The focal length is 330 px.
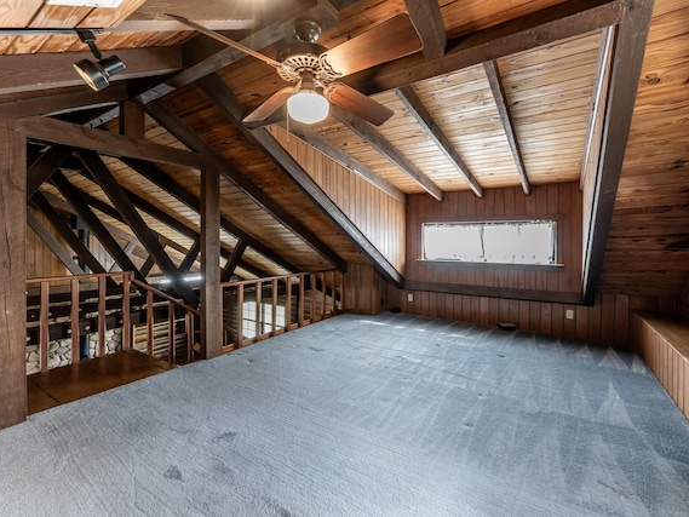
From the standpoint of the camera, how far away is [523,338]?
4.31m

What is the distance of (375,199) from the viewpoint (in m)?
4.86

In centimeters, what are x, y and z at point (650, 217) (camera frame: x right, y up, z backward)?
(275, 37, -281)

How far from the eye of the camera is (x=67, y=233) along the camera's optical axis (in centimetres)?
529

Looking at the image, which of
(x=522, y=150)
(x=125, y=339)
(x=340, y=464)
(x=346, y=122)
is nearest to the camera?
(x=340, y=464)

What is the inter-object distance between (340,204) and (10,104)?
292 centimetres

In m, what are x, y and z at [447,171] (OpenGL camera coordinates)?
(1.34, 1.13, -4.19)

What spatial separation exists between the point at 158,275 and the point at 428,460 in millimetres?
6649

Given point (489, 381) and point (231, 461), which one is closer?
point (231, 461)

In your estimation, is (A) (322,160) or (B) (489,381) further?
(A) (322,160)

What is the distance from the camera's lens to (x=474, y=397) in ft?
8.83

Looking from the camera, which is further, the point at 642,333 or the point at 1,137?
the point at 642,333

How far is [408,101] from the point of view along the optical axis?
243 centimetres

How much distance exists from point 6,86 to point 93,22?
0.94m

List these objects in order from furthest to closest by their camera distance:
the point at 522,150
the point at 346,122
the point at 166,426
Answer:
the point at 522,150, the point at 346,122, the point at 166,426

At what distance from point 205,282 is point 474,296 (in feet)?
12.6

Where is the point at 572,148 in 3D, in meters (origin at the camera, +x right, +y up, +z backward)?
(2.25, 1.08, -3.13)

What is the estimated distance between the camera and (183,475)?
6.12 feet

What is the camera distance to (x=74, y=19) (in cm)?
138

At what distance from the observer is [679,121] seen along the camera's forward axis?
194 cm

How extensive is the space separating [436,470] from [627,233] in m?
2.93

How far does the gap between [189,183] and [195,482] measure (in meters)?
4.05

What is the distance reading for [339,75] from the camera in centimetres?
171
